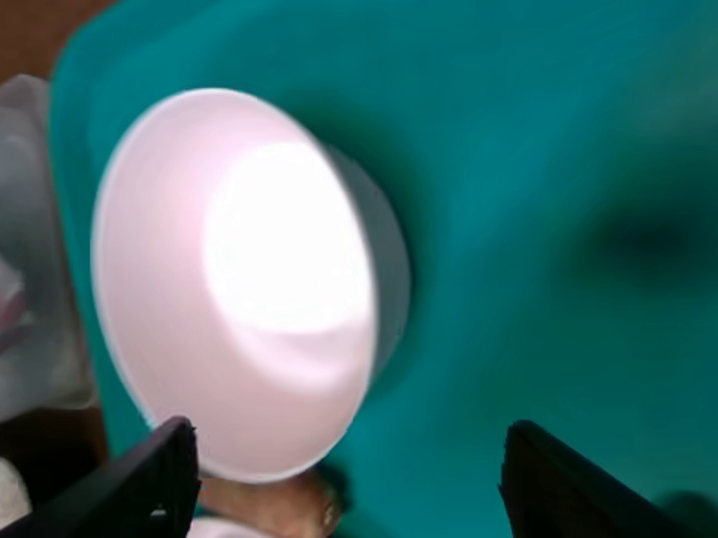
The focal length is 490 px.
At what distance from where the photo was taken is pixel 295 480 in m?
0.187

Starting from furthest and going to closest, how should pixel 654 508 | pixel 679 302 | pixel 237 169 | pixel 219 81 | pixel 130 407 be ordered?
pixel 130 407 → pixel 219 81 → pixel 237 169 → pixel 679 302 → pixel 654 508

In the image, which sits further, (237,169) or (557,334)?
(237,169)

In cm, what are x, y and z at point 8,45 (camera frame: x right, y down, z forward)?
(-21.8, -13.9, 29.4)

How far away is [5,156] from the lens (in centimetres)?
30.1

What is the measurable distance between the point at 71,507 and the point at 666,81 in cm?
15.6

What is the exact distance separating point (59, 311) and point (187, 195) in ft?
0.518

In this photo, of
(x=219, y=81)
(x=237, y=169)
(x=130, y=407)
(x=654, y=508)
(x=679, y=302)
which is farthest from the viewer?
(x=130, y=407)

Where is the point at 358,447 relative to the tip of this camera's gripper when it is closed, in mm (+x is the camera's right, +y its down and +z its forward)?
(2, 37, 98)

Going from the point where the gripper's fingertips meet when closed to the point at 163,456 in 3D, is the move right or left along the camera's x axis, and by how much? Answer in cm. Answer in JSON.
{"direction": "left", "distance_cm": 3.0}

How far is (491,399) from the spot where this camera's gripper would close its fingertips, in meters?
0.082

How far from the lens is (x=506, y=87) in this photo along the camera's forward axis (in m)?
0.147

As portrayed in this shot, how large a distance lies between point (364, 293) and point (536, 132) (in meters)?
0.076

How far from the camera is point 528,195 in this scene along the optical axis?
0.486 feet

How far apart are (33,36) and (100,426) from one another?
9.32 inches

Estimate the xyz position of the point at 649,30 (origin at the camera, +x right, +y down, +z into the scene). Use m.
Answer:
(0.076, -0.062, 0.127)

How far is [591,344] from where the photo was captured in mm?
144

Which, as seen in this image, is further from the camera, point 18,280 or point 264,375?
point 18,280

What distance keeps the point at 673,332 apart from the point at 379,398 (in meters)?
0.099

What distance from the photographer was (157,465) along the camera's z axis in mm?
76

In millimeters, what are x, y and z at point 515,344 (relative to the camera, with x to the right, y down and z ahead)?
(50, 24, 156)

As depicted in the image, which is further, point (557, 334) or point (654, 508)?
point (557, 334)

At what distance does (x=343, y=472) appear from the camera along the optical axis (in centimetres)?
19.9

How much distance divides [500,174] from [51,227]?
26.1cm

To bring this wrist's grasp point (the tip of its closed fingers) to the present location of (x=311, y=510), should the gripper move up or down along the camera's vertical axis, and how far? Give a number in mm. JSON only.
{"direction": "down", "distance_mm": 55}

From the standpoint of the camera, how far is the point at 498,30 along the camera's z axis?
0.480 ft

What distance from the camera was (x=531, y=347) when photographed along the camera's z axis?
15.3cm
